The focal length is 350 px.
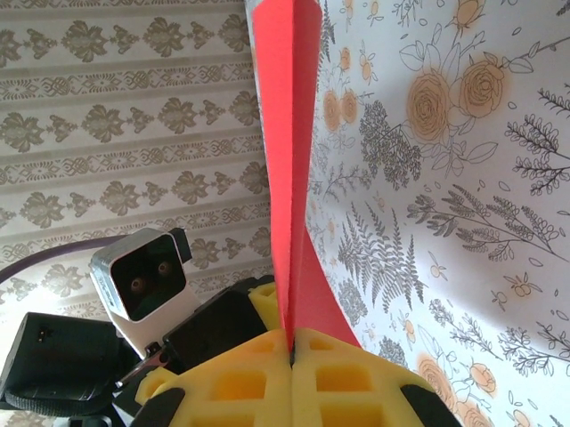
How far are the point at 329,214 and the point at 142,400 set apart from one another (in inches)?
11.03

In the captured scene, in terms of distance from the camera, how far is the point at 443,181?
0.668 ft

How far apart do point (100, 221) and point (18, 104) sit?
0.243 metres

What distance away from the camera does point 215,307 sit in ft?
0.752

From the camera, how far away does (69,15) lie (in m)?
0.600

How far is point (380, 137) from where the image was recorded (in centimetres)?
26.4

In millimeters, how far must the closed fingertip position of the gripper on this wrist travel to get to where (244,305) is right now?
146

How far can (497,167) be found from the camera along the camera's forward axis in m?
0.166

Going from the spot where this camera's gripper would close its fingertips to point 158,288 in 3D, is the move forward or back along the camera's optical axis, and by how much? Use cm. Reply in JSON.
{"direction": "forward", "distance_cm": 11.0}

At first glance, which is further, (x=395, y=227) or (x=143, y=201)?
(x=143, y=201)

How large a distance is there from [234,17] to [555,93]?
0.660 metres

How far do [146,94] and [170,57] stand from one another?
0.275 ft

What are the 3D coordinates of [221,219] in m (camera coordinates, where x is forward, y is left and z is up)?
(0.731, 0.139, -0.013)

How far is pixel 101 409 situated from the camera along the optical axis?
253 mm

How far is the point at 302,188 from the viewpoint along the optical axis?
2.43 inches

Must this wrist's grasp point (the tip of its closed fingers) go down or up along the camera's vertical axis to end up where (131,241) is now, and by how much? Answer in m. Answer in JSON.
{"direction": "up", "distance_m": 0.019}

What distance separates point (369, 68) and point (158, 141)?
0.517 m

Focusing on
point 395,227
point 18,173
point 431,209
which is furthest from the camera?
point 18,173

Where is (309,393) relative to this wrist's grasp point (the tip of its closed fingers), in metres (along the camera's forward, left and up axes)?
(-0.032, -0.003, 0.004)

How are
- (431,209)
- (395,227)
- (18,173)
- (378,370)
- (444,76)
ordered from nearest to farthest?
(378,370)
(444,76)
(431,209)
(395,227)
(18,173)

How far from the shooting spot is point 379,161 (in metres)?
0.272

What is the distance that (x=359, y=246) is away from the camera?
33.8cm

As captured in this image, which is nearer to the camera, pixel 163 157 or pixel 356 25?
pixel 356 25

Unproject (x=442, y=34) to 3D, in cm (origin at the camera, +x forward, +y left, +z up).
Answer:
(18.4, -8.3, 9.6)

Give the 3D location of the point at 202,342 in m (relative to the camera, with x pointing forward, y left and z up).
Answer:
(0.217, 0.053, -0.081)

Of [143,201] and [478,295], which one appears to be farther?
[143,201]

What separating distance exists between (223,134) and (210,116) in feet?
0.137
